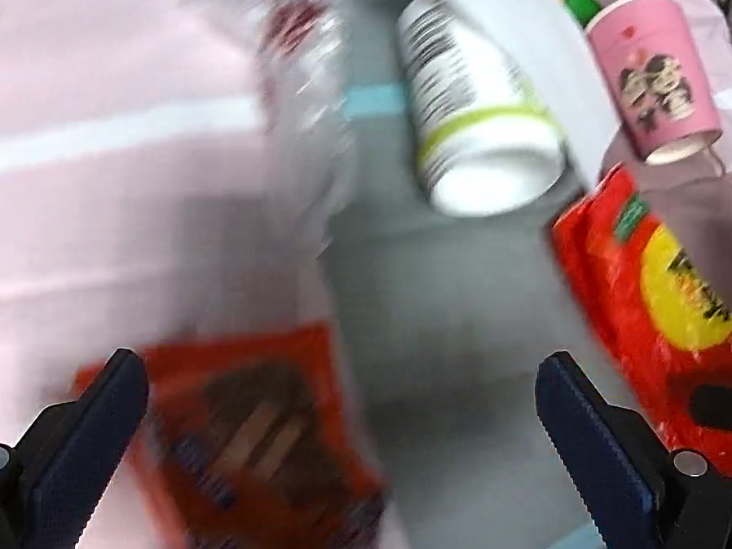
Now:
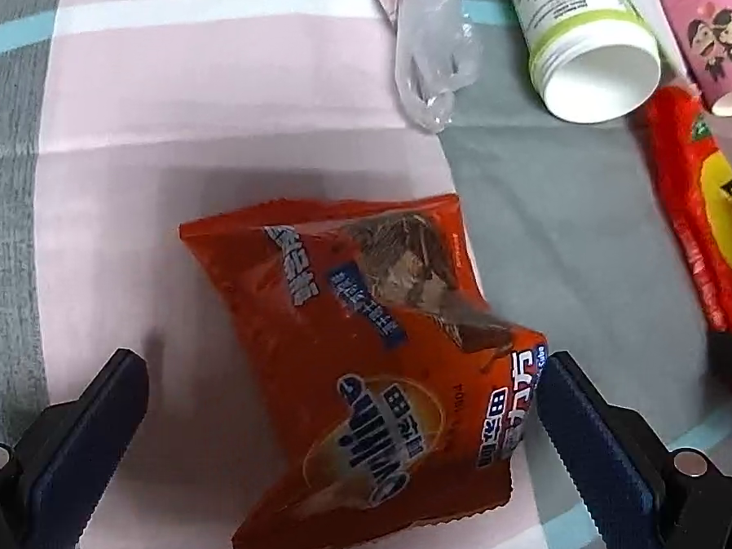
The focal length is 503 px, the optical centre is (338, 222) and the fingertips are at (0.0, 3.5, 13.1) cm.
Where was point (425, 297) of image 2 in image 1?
[267, 456]
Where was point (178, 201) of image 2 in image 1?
[74, 347]
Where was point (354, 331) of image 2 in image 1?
[196, 494]
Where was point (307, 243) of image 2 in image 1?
[167, 402]
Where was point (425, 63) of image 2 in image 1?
[297, 187]
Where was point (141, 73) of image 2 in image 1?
[36, 218]
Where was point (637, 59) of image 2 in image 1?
[530, 156]
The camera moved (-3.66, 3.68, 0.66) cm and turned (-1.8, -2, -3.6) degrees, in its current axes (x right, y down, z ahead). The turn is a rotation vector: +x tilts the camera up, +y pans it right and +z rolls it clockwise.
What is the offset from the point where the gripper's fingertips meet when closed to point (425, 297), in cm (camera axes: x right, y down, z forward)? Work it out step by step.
Same point in image 1: (267, 456)
Lens distortion: large, but it mostly cancels out here
With the camera's turn undone = (267, 456) rotated by (1.8, 2, 3.6) degrees = (272, 432)
Disparity in x = 272 - 425 = -153 px
Pixels from centre = 272 - 338 = -66 px
Depth = (focal length * move right - pixels from centre * move ahead) / disparity = (503 * (-3.66) - (-66) * 0.66) / (-153) = (-1840.98 - (-43.56)) / (-153) = -1797.42 / (-153) = 11.7 cm
Right of the camera = (x - centre x) * depth / focal length = (425 - 338) * 11.7 / 503 = 2.0 cm
Down from the camera = (y - centre y) * depth / focal length = (297 - 222) * 11.7 / 503 = 1.7 cm
From the fingertips = (right, down, depth) - fingertips = (2.0, 1.7, 11.7) - (0.0, 3.5, 13.1) = (2.0, -1.8, -1.4) cm
Would closing now pinch that exact spot? no
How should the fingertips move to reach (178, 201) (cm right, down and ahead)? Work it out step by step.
Same point in image 1: (74, 347)
Lens distortion: too large to triangulate
Depth by eye ~ 14.2 cm
Right of the camera ~ -4.7 cm
Down from the camera ~ -0.6 cm
From the fingertips = (right, down, depth) - fingertips = (-4.7, -0.6, 14.2) - (0.0, 3.5, 13.1) = (-4.7, -4.1, 1.1) cm
Would closing now pinch that exact spot? no
